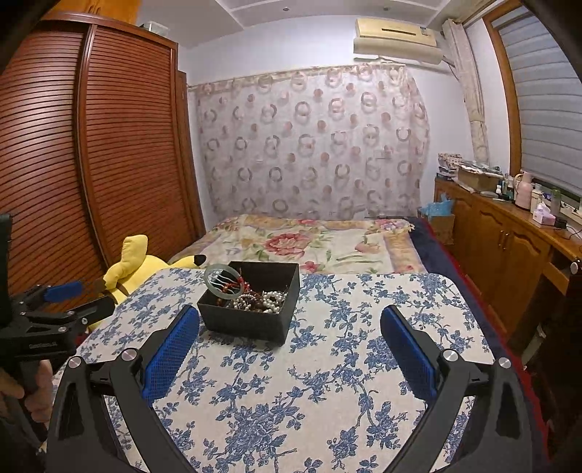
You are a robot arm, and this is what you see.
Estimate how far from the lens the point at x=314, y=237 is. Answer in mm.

1314 mm

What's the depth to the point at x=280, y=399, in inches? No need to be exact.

8 in

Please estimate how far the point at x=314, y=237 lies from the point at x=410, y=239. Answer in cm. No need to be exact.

57 cm

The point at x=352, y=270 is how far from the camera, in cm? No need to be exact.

95 cm

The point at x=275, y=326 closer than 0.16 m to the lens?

Nope

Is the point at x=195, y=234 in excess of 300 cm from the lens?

Nope

